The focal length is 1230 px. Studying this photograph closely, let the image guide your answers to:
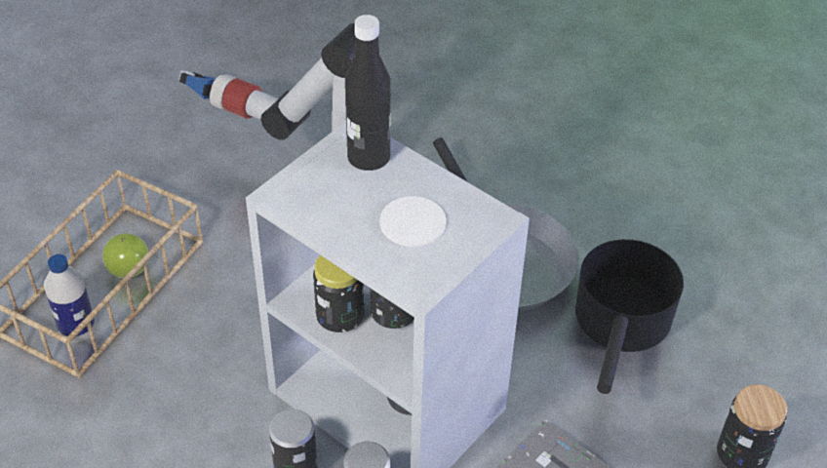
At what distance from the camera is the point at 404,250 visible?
158.9 centimetres

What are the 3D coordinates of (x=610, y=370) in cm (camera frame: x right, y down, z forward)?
(30.0, 20.7, 186.4)

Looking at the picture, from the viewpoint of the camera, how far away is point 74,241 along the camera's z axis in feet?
7.170

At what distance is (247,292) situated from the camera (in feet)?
6.924

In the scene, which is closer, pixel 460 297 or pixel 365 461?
pixel 460 297

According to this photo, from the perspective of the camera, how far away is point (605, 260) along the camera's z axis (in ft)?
6.909

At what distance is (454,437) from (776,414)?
0.473 meters

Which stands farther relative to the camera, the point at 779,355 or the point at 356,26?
the point at 779,355

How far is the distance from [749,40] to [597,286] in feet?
2.608

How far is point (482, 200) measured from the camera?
165.2cm

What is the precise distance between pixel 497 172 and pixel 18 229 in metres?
0.884

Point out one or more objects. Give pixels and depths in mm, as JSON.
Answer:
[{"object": "jar", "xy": [752, 427], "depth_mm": 1794}, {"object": "can", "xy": [293, 440], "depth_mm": 1767}]

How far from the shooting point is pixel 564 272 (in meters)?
2.136

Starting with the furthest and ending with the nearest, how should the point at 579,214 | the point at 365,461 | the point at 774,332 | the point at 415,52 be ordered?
the point at 415,52
the point at 579,214
the point at 774,332
the point at 365,461

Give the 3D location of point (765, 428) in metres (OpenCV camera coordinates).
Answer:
(0.512, 0.283, 1.788)

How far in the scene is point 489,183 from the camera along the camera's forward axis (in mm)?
2300

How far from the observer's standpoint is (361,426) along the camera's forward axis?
1.910m

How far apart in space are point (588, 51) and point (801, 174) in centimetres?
51.6
